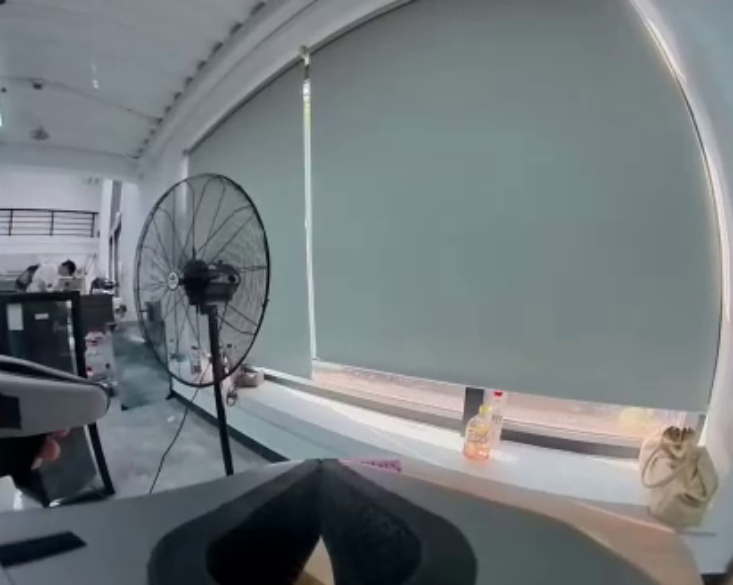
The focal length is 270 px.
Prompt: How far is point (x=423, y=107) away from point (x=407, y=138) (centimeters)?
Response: 15.7 centimeters.

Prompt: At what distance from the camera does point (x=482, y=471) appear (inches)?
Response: 29.9 inches.

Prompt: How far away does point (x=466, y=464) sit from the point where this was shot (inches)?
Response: 31.8 inches.

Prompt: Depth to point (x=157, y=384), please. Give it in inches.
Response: 79.8 inches.

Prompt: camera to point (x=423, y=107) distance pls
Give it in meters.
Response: 1.094 meters.

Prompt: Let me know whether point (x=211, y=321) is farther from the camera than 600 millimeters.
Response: Yes.

